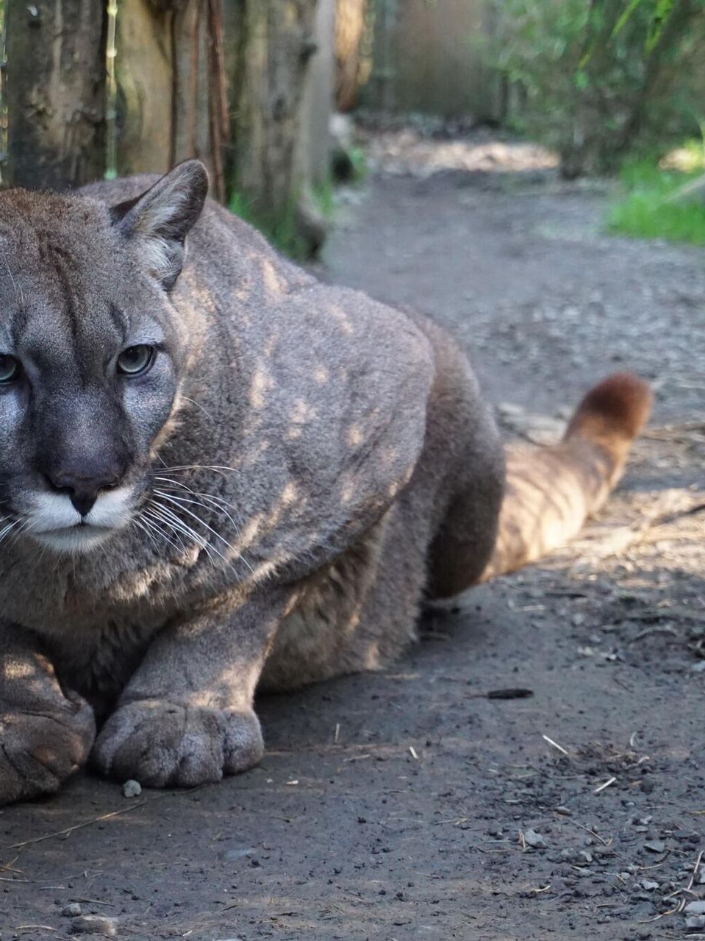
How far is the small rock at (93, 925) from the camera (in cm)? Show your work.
Opposite edges: (71, 922), (116, 927)
Real size ≈ 9.2 cm
Apparent size = √((116 − 71)² + (927 − 922)²) = 45 px
Focal length ≈ 1450 px
Distance = focal length × real size / apparent size = 1450 × 9.2 / 45 = 296.4 cm
